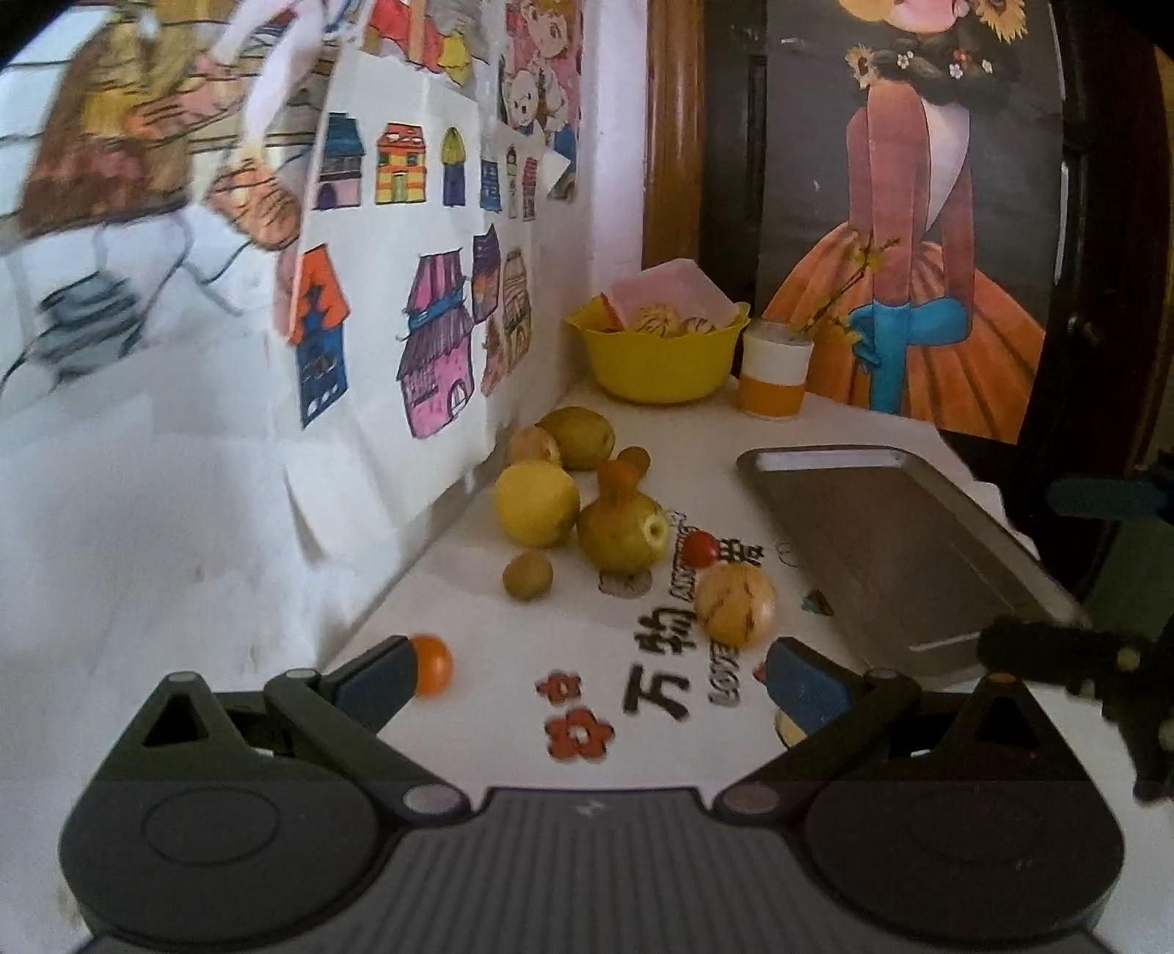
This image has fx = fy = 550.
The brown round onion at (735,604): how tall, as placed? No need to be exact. It stands 4 centimeters high.
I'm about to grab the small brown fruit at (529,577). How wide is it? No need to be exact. Roughly 3 centimeters.
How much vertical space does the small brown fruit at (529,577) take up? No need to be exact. I'd say 2 centimeters.
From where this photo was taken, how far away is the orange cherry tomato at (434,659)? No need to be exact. Somewhere near 24 centimeters.
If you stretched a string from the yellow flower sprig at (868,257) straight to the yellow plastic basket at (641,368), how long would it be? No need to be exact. The distance is about 55 centimeters.
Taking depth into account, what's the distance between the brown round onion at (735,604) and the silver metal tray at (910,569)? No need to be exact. Just about 18 centimeters.
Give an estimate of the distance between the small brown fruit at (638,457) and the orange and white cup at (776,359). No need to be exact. approx 23 centimeters
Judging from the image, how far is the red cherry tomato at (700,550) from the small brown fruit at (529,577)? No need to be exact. Just about 11 centimeters.
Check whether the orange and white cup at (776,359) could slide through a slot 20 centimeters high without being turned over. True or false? True
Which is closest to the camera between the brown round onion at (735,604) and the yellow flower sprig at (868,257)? Closer: the brown round onion
